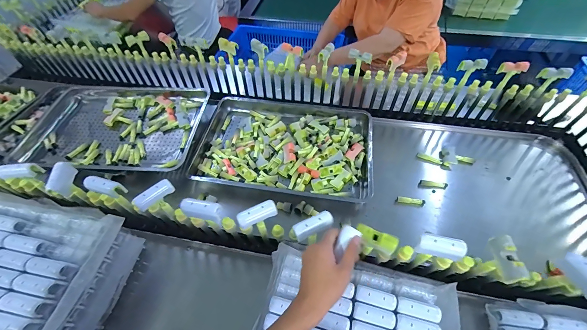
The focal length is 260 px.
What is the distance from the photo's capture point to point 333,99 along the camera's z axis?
100.3cm

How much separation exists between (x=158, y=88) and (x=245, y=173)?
0.571 m

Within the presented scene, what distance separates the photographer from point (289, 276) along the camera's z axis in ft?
1.803

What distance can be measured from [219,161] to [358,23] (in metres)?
0.895

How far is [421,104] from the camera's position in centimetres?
95.8

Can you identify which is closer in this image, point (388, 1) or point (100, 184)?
point (100, 184)

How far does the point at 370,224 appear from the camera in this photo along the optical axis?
0.759 meters

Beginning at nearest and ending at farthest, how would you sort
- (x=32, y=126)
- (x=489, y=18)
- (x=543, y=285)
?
(x=543, y=285)
(x=32, y=126)
(x=489, y=18)

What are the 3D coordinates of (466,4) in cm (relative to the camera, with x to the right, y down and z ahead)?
(102.3, -94.6, 152.6)

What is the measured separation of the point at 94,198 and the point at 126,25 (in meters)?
1.320

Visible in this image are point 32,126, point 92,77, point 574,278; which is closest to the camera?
point 574,278

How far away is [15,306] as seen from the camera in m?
0.458

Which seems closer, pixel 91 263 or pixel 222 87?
pixel 91 263

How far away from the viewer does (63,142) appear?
923 mm

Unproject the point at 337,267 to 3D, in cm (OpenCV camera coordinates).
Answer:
(6.7, 15.7, 39.4)

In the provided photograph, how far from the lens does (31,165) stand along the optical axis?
59.0cm

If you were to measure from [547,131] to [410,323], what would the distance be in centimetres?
88.6

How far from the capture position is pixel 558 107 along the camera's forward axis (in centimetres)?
85.0

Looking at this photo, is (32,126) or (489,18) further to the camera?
(489,18)

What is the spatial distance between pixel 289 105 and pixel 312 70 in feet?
0.522

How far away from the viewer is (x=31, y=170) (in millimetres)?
592

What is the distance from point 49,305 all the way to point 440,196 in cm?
96.4

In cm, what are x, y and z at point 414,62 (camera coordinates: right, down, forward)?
(52.6, -44.4, 112.3)
